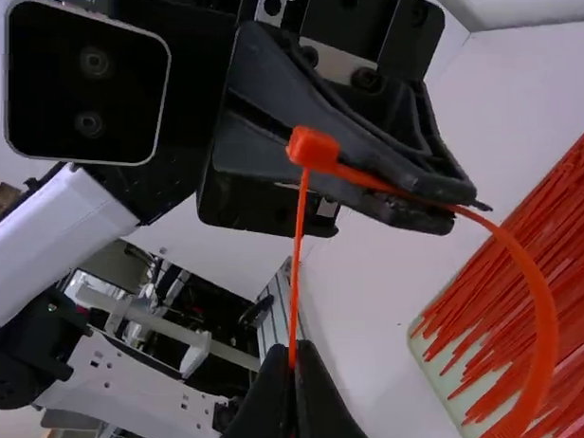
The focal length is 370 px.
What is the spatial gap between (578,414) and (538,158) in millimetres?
305

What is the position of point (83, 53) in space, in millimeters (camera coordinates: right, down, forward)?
(-58, -46, 102)

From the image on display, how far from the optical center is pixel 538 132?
19.63 inches

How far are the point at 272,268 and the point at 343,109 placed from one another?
82.9cm

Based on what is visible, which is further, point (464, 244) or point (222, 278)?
point (222, 278)

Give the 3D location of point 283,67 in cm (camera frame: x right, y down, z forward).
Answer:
(-0.2, -3.9, 9.6)

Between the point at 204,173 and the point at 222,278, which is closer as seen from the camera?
the point at 204,173

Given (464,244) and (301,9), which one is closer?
(301,9)

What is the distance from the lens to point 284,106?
0.096 meters

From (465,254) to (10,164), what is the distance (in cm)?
83.3

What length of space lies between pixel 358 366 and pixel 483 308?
217 millimetres

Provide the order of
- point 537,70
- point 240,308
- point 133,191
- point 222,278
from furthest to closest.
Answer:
point 240,308 > point 222,278 > point 537,70 > point 133,191

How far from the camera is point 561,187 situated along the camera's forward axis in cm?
41.7

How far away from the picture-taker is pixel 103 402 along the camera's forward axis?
1.178ft

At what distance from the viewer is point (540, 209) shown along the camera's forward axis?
0.426 meters

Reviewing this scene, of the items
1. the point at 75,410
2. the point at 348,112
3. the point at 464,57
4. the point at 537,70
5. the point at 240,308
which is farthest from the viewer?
the point at 240,308

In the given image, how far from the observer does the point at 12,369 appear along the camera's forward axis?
11.82 inches

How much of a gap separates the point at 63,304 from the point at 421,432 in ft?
1.351

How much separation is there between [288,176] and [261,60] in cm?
3.6

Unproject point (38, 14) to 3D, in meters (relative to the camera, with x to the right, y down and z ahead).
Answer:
(-0.064, -0.051, 0.093)

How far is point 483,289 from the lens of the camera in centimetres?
44.2

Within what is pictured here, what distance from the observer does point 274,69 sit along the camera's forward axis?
0.325ft

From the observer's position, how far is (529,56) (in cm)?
58.7
